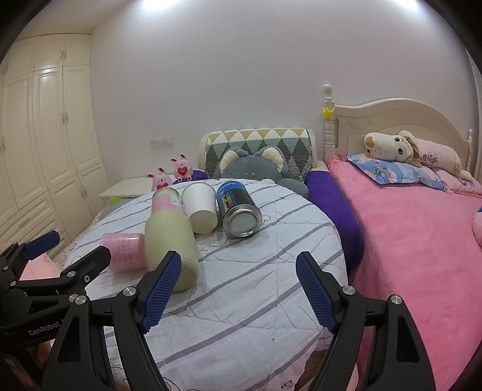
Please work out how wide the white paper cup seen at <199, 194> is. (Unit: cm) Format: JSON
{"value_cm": 5.6}
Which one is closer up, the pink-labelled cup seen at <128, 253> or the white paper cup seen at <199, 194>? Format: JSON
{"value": "pink-labelled cup"}
